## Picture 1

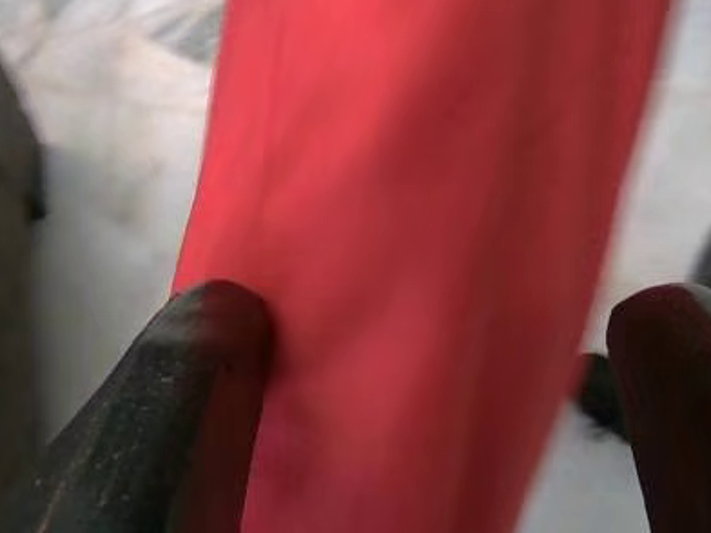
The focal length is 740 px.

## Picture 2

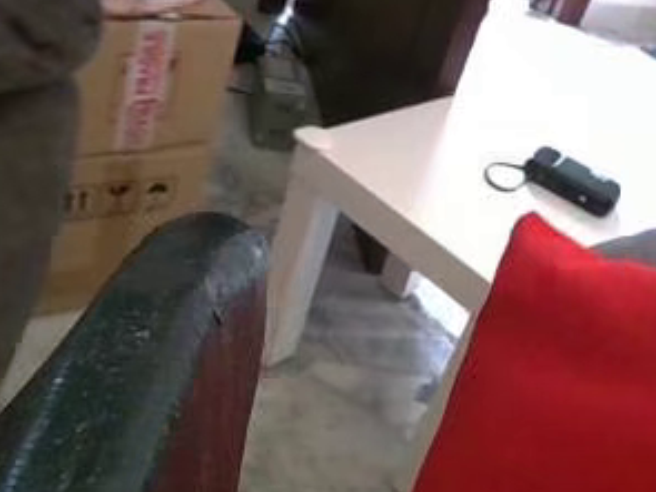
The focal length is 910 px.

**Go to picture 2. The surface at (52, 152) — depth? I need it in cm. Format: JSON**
{"value_cm": 81.3}

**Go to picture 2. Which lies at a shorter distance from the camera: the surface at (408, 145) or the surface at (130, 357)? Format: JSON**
{"value": "surface at (130, 357)"}

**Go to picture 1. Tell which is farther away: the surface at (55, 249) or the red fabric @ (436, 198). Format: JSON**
{"value": "surface at (55, 249)"}

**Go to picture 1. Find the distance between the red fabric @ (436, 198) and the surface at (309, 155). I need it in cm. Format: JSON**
{"value_cm": 1.6}

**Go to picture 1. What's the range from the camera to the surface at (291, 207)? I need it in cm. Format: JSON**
{"value_cm": 9.1}

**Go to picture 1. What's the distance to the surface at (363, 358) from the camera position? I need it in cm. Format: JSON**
{"value_cm": 8.7}

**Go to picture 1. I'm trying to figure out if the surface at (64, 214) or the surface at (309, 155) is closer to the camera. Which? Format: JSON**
{"value": "surface at (309, 155)"}

